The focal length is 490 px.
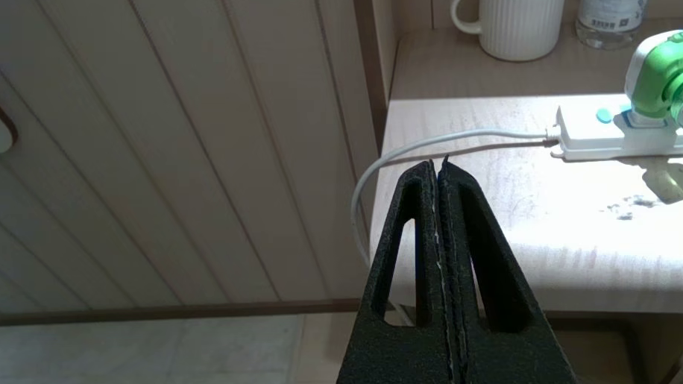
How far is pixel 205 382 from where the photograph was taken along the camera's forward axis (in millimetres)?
1280

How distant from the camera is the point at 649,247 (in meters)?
0.352

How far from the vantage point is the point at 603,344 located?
106.1 cm

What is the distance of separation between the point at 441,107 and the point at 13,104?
0.789 m

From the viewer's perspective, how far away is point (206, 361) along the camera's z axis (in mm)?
1330

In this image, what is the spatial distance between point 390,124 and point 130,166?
2.203 feet

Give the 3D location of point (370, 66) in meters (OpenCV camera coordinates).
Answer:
(0.031, -0.127, 0.491)

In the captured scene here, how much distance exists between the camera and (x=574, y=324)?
3.659 feet

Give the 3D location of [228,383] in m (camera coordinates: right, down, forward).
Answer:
(-0.281, 0.485, 1.254)

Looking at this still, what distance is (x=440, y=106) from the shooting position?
0.503 metres

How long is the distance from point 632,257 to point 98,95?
845 millimetres

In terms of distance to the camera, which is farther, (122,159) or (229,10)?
(122,159)

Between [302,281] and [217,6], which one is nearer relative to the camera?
[217,6]

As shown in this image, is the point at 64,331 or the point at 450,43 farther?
the point at 64,331

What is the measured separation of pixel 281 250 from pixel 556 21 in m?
0.794

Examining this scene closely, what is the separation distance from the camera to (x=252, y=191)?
3.267 ft

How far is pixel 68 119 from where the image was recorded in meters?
0.916
